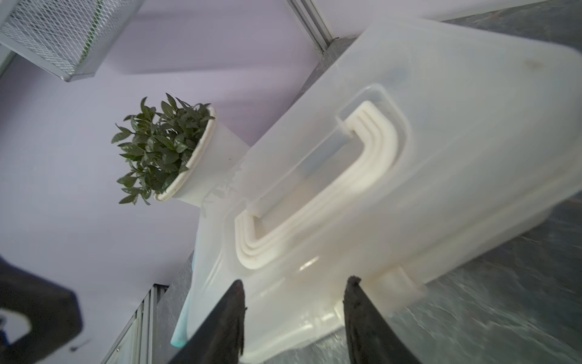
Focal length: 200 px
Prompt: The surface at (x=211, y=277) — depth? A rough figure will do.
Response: 16 centimetres.

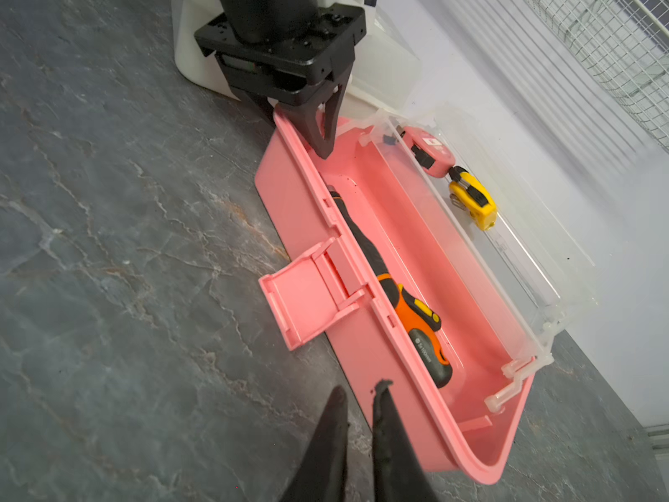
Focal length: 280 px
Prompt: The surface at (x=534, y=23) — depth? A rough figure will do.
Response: 45 centimetres.

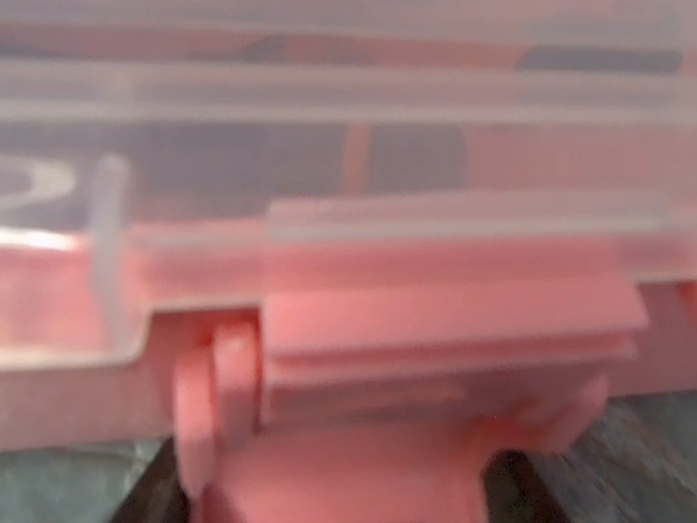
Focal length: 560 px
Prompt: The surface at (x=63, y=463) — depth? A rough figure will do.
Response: 10 centimetres.

